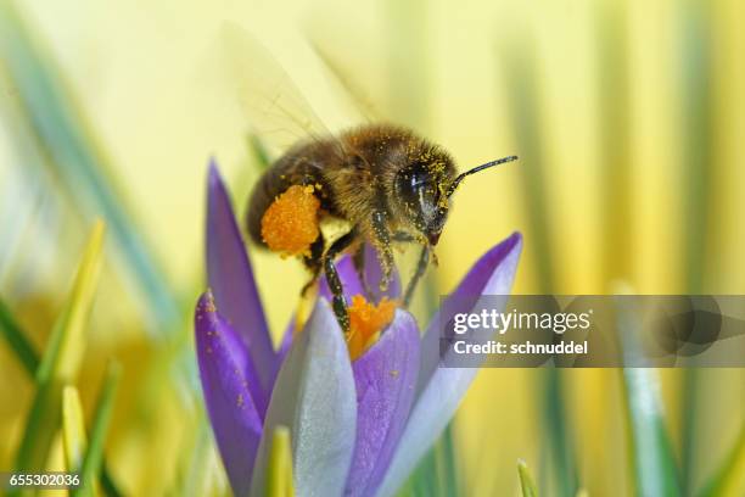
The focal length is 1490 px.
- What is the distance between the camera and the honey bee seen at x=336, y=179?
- 7.2cm
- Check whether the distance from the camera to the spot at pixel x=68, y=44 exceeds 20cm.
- no
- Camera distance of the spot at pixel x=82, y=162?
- 8.9cm
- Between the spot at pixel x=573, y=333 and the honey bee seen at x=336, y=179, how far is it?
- 1.7cm
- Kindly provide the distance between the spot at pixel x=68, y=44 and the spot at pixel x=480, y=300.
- 4.5cm
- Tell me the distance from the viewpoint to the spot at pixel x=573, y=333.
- 7.9cm
